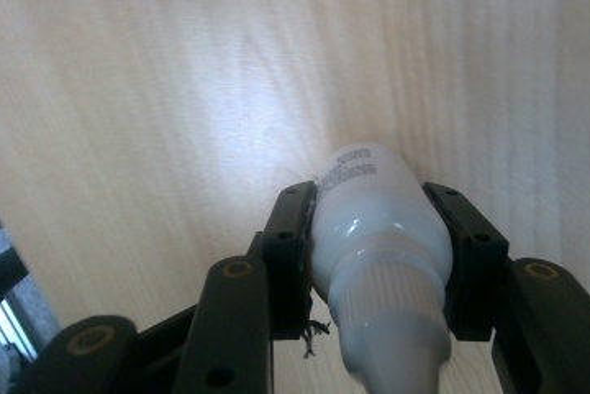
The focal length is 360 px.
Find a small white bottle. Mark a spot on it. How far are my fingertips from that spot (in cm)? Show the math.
Where the fingertips would meet: at (360, 224), depth: about 11.2 cm
Small white bottle: at (382, 256), depth: about 6.9 cm
Forward = object depth - fingertip depth = 6.9 - 11.2 = -4.3 cm
Right of the fingertips: about 0.1 cm
Down from the fingertips: about 0.3 cm
Straight-line distance = sqrt(forward^2 + right^2 + down^2) = sqrt((-4.3)^2 + 0.1^2 + 0.3^2) = 4.3 cm
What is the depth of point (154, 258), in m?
0.151
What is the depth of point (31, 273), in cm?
15.7
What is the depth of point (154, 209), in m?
0.143
